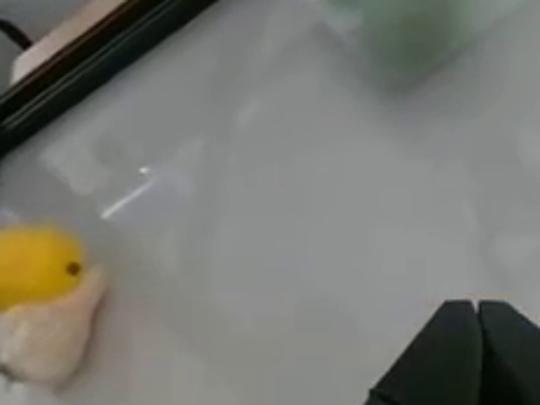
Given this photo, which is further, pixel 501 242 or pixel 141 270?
pixel 141 270

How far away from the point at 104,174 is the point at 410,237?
0.248 meters

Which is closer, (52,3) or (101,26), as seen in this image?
(101,26)

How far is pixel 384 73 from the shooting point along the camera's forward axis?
14.52 inches

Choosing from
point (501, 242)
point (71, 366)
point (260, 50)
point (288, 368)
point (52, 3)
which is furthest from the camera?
point (52, 3)

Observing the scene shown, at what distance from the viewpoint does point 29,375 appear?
0.364 meters

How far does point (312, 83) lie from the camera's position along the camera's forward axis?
0.421m

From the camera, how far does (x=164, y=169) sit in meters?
0.457

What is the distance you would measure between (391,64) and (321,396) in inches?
6.42

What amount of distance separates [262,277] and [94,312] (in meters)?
0.105

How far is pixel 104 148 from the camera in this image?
1.703 ft

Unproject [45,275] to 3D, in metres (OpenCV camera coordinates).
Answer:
(-0.105, 0.035, 0.392)

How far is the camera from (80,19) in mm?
683

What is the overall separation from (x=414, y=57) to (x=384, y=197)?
0.249 ft

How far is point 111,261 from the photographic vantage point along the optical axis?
16.86 inches

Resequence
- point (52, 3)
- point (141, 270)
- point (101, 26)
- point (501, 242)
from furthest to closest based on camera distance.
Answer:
point (52, 3) → point (101, 26) → point (141, 270) → point (501, 242)

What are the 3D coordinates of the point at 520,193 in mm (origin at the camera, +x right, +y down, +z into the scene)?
(97, -4, 284)

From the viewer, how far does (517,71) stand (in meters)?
0.328

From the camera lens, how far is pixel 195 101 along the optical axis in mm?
489

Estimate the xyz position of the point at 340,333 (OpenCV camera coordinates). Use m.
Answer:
(0.028, 0.051, 0.296)

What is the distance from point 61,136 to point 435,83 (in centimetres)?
30.8

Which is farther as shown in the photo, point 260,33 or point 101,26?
point 101,26

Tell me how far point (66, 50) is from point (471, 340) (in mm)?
599
